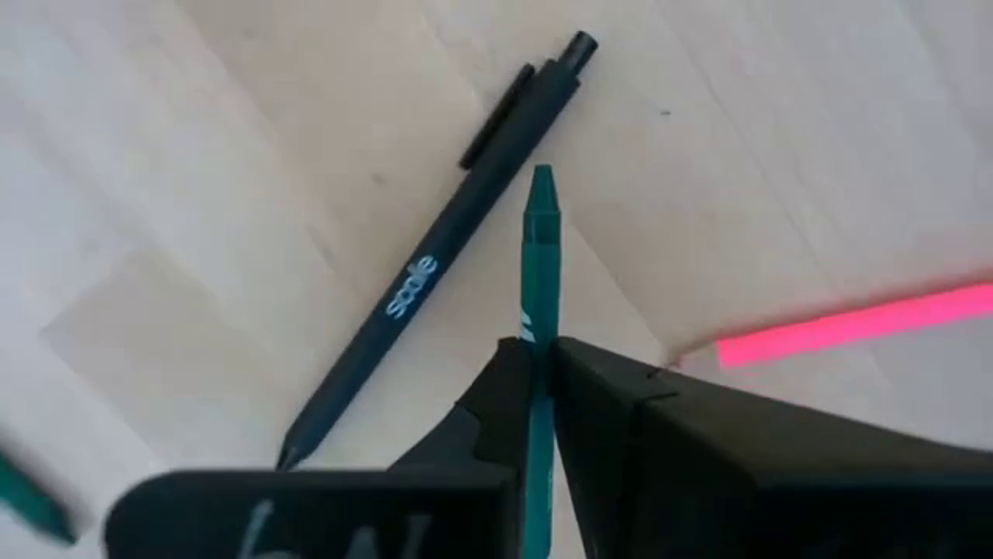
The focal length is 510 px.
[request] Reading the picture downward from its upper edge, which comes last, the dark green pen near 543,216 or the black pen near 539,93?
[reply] the dark green pen
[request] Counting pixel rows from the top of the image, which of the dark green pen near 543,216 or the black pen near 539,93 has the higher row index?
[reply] the dark green pen
